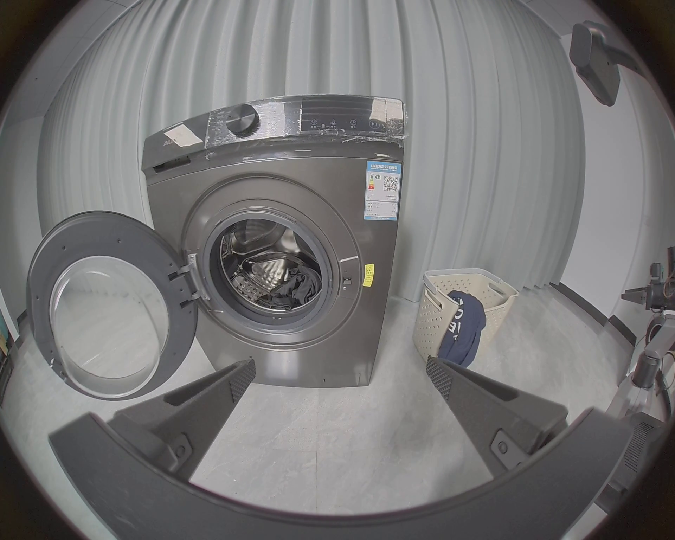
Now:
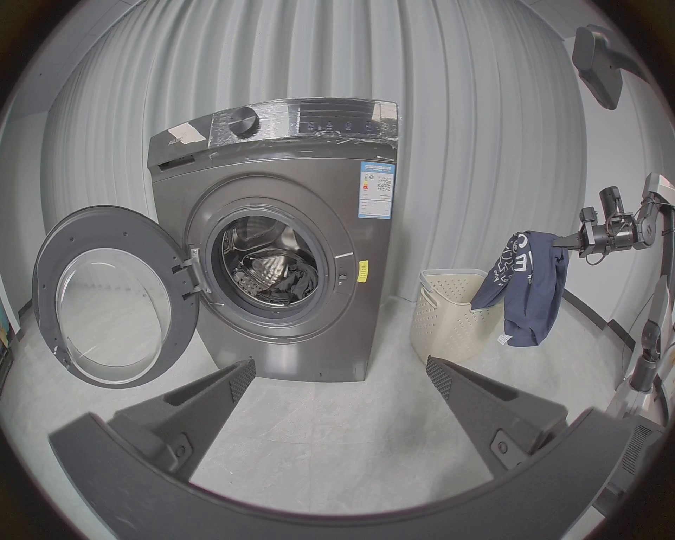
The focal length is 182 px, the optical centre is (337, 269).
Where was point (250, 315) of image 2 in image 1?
[251, 322]
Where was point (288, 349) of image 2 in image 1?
[290, 355]
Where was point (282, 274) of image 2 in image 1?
[282, 278]
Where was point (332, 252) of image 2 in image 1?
[336, 256]
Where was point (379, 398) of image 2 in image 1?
[384, 403]
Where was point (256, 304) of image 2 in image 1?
[257, 311]
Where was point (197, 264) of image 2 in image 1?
[195, 271]
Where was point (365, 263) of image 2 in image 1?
[370, 266]
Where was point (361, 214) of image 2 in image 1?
[367, 216]
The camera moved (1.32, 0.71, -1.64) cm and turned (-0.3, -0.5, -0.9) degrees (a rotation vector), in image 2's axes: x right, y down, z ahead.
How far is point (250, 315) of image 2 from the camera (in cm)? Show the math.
In image 1: (251, 322)
Lens distortion: too large to triangulate
Depth by eye ≈ 47.8 cm
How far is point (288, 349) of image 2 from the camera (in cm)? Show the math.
In image 1: (290, 355)
Lens distortion: too large to triangulate
Depth by eye ≈ 52.6 cm
